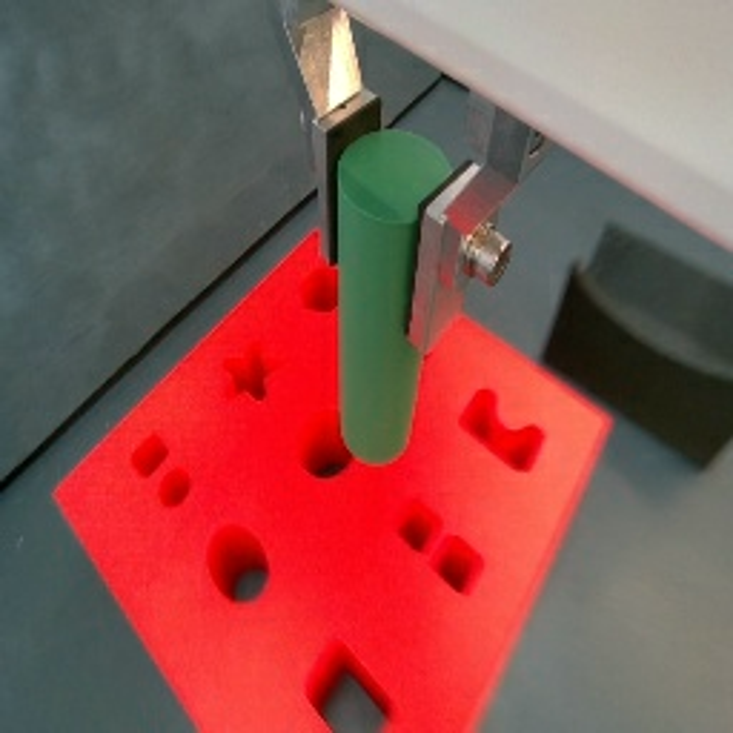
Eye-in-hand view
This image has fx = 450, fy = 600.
The spot at pixel (708, 184) appears at a camera distance of six centimetres.
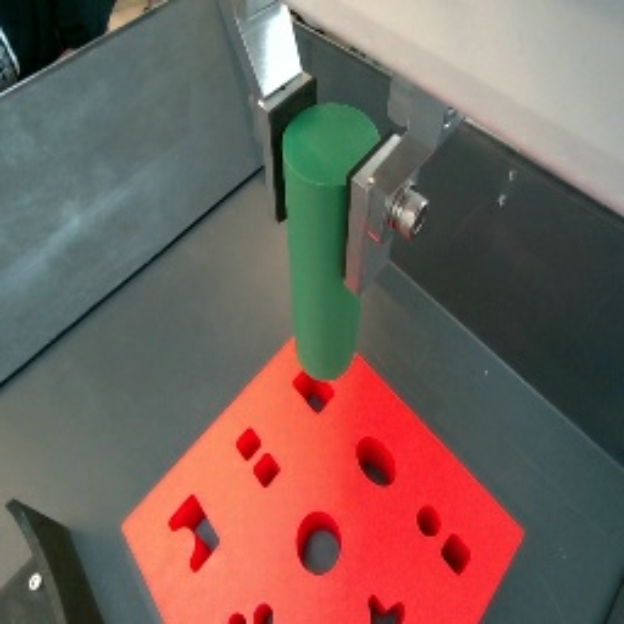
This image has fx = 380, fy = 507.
The spot at pixel (106, 405) appears at a camera distance of forty-two centimetres.
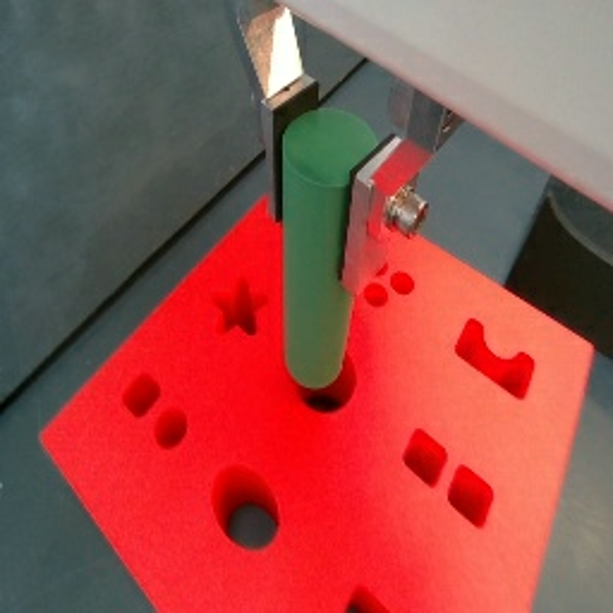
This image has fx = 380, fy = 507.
The spot at pixel (166, 410) appears at a camera distance of twenty-one centimetres.
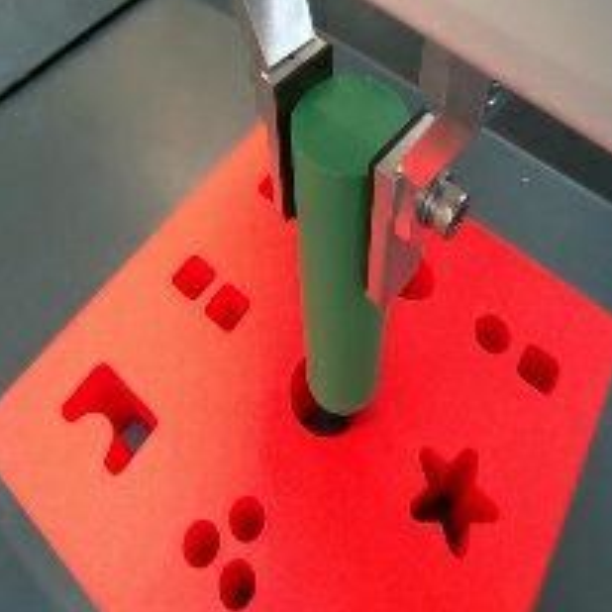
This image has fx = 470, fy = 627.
The spot at pixel (78, 248) appears at a camera distance of thirty-two centimetres.
